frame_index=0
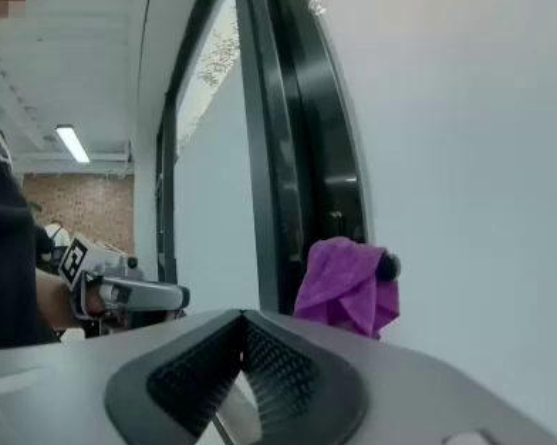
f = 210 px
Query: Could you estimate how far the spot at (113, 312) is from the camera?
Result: Looks like 21.3 centimetres.
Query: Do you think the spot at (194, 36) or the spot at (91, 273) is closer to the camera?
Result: The spot at (91, 273) is in front.
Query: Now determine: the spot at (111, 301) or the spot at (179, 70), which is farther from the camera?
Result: The spot at (179, 70) is the more distant one.
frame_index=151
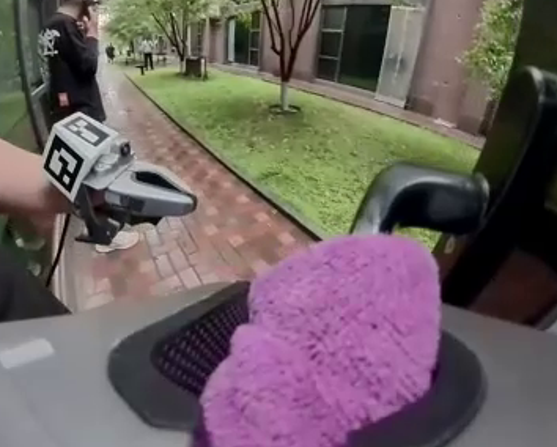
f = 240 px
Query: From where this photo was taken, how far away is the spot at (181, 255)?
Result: I'd say 154.9 centimetres.
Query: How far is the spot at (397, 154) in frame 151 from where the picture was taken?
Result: Somewhere near 280.4 centimetres.
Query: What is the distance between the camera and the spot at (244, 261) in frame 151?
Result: Around 155.8 centimetres.
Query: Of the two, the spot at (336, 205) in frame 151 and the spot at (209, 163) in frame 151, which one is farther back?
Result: The spot at (209, 163) in frame 151 lies farther out.
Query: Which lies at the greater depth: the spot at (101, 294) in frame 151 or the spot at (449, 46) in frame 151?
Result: The spot at (449, 46) in frame 151 is further.
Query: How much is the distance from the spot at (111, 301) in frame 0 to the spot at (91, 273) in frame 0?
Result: 4.5 centimetres or so.
